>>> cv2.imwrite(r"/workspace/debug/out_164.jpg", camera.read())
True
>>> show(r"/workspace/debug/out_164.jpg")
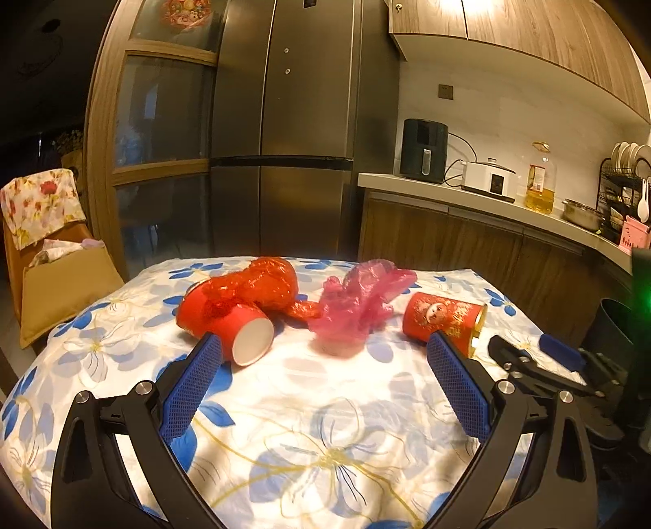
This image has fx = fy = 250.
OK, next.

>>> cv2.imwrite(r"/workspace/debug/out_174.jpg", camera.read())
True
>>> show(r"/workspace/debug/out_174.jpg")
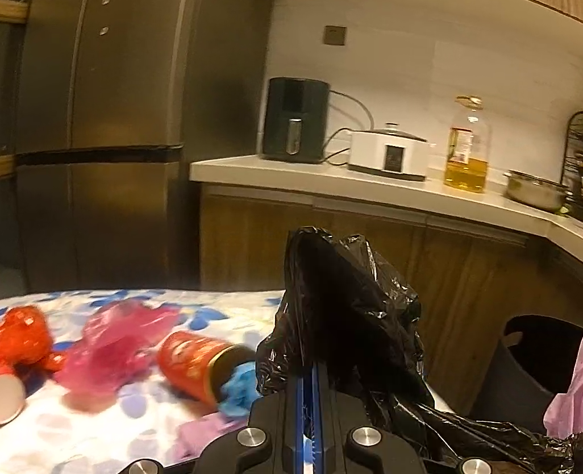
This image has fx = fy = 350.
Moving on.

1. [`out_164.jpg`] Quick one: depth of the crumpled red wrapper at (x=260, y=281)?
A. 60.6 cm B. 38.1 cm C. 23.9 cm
C.
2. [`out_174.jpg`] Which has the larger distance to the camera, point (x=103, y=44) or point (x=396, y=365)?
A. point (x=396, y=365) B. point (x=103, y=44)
B.
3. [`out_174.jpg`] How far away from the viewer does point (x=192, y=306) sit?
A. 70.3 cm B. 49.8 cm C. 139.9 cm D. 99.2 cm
B.
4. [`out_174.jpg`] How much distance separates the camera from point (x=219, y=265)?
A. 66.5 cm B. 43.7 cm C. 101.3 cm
C.
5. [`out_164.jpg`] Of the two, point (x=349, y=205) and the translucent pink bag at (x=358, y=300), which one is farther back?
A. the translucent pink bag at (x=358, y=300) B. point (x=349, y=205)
B.
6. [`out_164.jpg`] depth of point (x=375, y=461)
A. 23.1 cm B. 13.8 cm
B.
